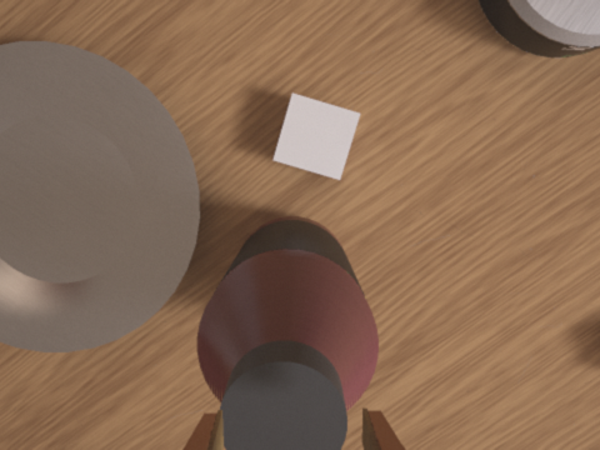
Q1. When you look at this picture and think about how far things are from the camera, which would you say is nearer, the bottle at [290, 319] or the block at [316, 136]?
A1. The bottle

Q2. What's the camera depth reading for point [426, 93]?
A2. 0.251 m

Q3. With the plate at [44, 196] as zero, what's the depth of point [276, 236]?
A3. -0.056 m

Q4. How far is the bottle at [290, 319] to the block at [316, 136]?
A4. 0.119 m

